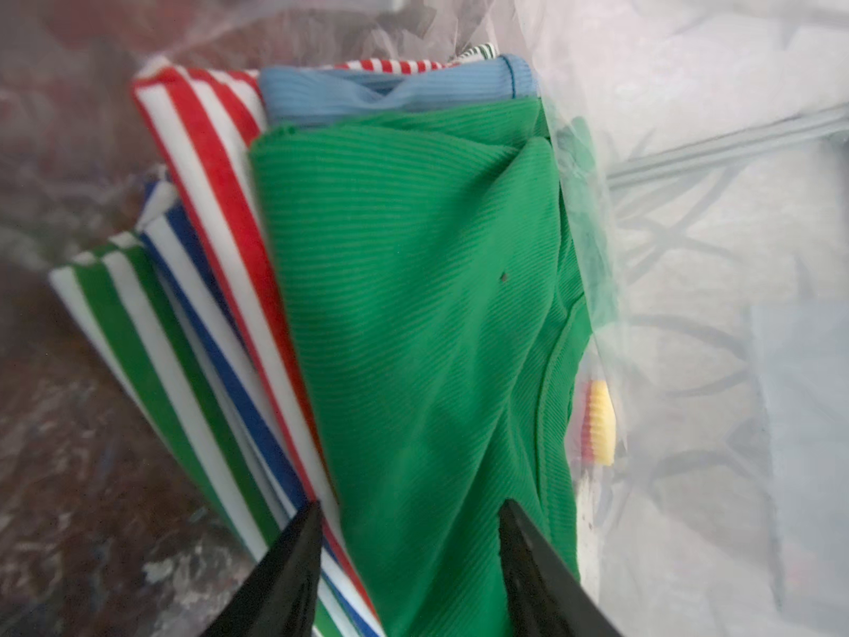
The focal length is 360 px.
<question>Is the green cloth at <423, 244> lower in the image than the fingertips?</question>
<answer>No.</answer>
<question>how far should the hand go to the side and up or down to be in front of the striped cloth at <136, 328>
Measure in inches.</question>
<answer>The end effector points straight at the striped cloth at <136, 328> after shifting 2.3 in left and 2.0 in up.</answer>
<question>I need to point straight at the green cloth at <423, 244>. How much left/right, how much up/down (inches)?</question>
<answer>You point straight at the green cloth at <423, 244> after moving 0.1 in right and 2.4 in up.</answer>
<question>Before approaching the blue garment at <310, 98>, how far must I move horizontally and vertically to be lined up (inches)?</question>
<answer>Depth aside, aligning with the blue garment at <310, 98> needs a move of 0.9 in left and 3.6 in up.</answer>
